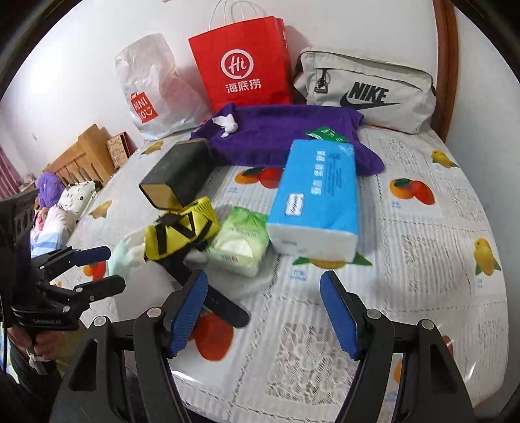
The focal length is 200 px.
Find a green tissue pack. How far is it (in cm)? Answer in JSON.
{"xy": [240, 240], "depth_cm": 20.4}
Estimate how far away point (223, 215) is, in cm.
28.3
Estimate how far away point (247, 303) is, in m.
0.20
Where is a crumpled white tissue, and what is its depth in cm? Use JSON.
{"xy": [225, 123], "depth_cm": 45.1}
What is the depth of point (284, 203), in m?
0.20
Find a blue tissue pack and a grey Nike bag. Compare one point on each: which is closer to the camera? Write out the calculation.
Blue tissue pack: pixel (318, 202), depth ~ 18.7 cm
Grey Nike bag: pixel (367, 91), depth ~ 33.1 cm
Depths: 18.7 < 33.1
Closer: blue tissue pack
